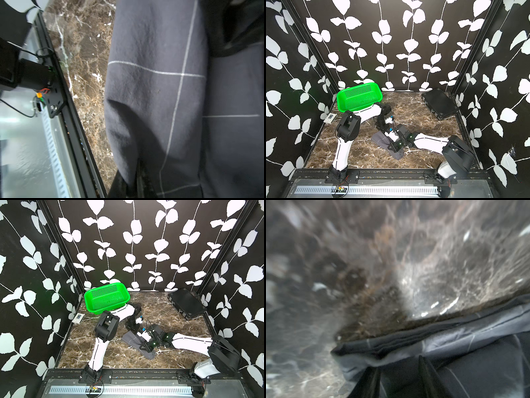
Query: Check the wrist cam and decide if the hand goes up or down to aim at the pillowcase located at (449, 339).
Result: up
Query: Estimate how far from the lens the pillowcase located at (449, 339) is. Use inches. No need to be exact. Don't use digits.
Result: four inches
Query: Lateral offset direction of the pillowcase located at (449, 339) relative to the TCP: left or right?
Result: right
